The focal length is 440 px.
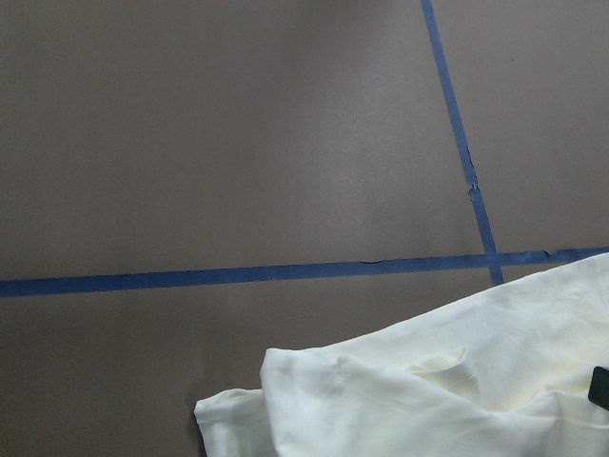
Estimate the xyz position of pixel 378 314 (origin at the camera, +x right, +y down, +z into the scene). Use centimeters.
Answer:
(5.0, 5.7, 30.0)

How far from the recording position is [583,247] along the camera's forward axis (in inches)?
13.76

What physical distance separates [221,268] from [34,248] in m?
0.115

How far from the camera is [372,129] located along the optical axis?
349 millimetres

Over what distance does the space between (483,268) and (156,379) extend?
0.237m

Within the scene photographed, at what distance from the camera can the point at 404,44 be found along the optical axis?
1.266ft

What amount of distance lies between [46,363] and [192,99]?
0.201 m

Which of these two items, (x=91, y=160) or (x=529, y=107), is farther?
(x=529, y=107)

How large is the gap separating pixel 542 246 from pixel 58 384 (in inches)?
13.61

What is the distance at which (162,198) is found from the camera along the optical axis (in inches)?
11.82

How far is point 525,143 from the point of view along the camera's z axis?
373mm

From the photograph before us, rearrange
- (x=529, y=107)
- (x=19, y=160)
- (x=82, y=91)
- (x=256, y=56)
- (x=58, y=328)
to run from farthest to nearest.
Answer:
(x=529, y=107) → (x=256, y=56) → (x=82, y=91) → (x=19, y=160) → (x=58, y=328)

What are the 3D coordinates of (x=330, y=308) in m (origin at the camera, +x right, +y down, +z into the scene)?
(0.017, 0.052, 0.295)

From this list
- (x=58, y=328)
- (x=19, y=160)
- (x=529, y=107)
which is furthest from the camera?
(x=529, y=107)

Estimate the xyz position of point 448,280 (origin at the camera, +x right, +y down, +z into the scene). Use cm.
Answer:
(10.3, 3.5, 31.8)

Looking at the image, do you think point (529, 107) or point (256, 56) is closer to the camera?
point (256, 56)

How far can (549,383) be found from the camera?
0.986 feet

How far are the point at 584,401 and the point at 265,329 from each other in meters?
0.214

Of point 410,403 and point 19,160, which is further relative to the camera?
point 19,160

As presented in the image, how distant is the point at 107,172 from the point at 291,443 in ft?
0.685

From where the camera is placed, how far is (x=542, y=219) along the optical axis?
0.351 meters

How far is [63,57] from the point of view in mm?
322

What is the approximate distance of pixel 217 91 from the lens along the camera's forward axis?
1.102 feet
